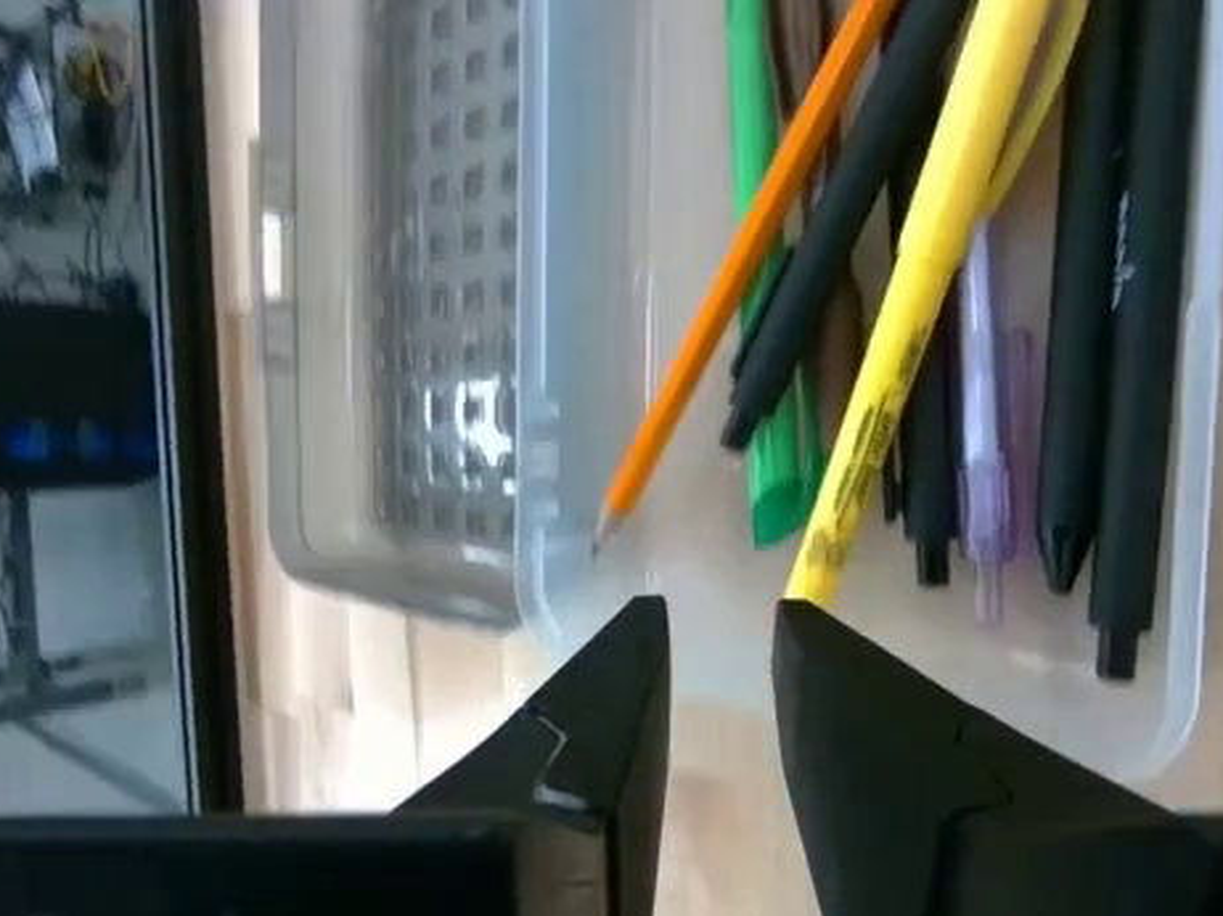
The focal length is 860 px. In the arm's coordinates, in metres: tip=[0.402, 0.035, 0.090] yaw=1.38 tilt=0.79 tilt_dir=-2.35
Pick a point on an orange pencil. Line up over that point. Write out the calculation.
Orange pencil: at (731, 289)
Where the gripper would land: (947, 598)
Offset right in the picture ≈ -0.036 m
Offset up in the picture ≈ 0.064 m
Picture right, in the arm's axes = (cos(yaw), sin(yaw)) = (cos(1.38), sin(1.38)) = (0.190, 0.982)
Picture up, in the arm's axes = (-sin(yaw), cos(yaw)) = (-0.982, 0.190)
Move = offset right * picture right + offset up * picture up = -0.036 * (0.190, 0.982) + 0.064 * (-0.982, 0.190) = (-0.070, -0.023) m
Target = tip + move = (0.402, 0.035) + (-0.070, -0.023) = (0.332, 0.012) m
Length of the move = sqrt((-0.070)^2 + (-0.023)^2) = 0.074 m
Lined up to begin with (within 0.02 m)? 0.074 >= 0.02, so no
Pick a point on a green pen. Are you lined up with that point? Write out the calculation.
Green pen: at (784, 451)
Where the gripper would land: (947, 598)
Offset right in the picture ≈ -0.030 m
Offset up in the picture ≈ 0.031 m
Picture right, in the arm's axes = (cos(yaw), sin(yaw)) = (cos(1.38), sin(1.38)) = (0.190, 0.982)
Picture up, in the arm's axes = (-sin(yaw), cos(yaw)) = (-0.982, 0.190)
Move = offset right * picture right + offset up * picture up = -0.030 * (0.190, 0.982) + 0.031 * (-0.982, 0.190) = (-0.036, -0.024) m
Target = tip + move = (0.402, 0.035) + (-0.036, -0.024) = (0.366, 0.011) m
Length of the move = sqrt((-0.036)^2 + (-0.024)^2) = 0.043 m
Lined up (within 0.02 m)? 0.043 >= 0.02, so no
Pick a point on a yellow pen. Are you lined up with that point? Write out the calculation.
Yellow pen: at (919, 274)
Where the gripper would land: (947, 598)
Offset right in the picture ≈ 0.006 m (as if seen from straight overhead; perspective puts the point's pixel left of the landing spot)
Offset up in the picture ≈ 0.058 m
Picture right, in the arm's axes = (cos(yaw), sin(yaw)) = (cos(1.38), sin(1.38)) = (0.190, 0.982)
Picture up, in the arm's axes = (-sin(yaw), cos(yaw)) = (-0.982, 0.190)
Move = offset right * picture right + offset up * picture up = 0.006 * (0.190, 0.982) + 0.058 * (-0.982, 0.190) = (-0.056, 0.017) m
Target = tip + move = (0.402, 0.035) + (-0.056, 0.017) = (0.346, 0.052) m
Length of the move = sqrt((-0.056)^2 + 0.017^2) = 0.059 m
Lined up (within 0.02 m)? 0.059 >= 0.02, so no
